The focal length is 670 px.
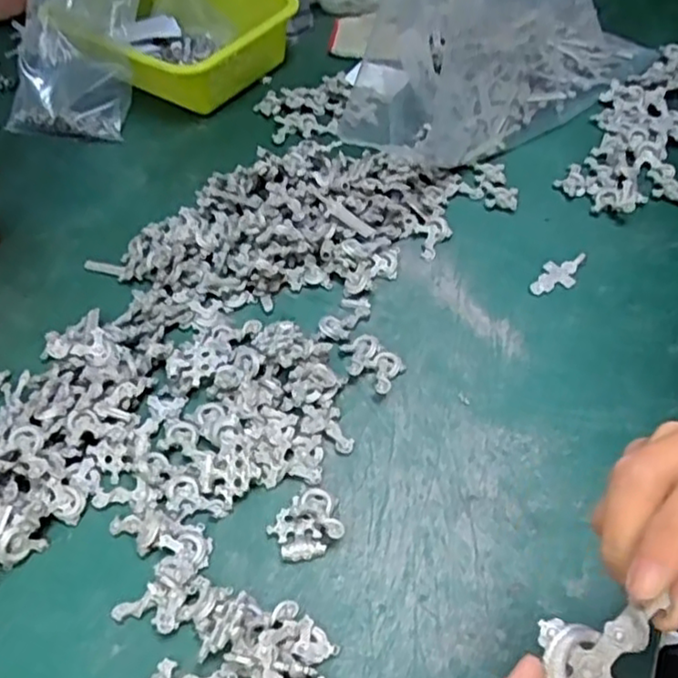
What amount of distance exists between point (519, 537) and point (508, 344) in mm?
157

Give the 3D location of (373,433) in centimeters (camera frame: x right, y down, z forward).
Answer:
(2.6, 6.8, 48.1)

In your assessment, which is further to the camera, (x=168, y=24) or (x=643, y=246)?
(x=168, y=24)

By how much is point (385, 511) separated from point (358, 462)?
0.042 m

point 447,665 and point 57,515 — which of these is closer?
point 447,665

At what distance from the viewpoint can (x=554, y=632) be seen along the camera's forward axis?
181 millimetres

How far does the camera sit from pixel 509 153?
655mm

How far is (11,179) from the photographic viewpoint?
2.417 feet

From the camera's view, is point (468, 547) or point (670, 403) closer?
point (468, 547)

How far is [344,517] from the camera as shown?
1.454 feet

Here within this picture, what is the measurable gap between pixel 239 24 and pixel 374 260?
19.13 inches

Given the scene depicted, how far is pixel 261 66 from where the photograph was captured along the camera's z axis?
82.3 centimetres

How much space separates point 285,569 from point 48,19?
68.8 centimetres

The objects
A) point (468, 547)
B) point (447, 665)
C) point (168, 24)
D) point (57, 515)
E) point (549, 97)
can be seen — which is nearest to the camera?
point (447, 665)

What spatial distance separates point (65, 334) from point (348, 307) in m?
0.234

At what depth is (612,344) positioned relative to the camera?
50.1 centimetres

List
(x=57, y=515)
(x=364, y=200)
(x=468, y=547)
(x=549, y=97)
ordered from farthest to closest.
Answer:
(x=549, y=97), (x=364, y=200), (x=57, y=515), (x=468, y=547)

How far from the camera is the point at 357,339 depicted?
1.731 ft

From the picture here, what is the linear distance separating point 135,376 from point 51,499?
0.340 feet

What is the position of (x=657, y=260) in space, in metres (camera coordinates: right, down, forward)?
(0.274, -0.067, 0.556)

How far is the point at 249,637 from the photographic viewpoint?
0.397 m

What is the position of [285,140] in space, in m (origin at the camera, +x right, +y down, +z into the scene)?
(-0.055, -0.212, 0.732)

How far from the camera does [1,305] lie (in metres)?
0.621
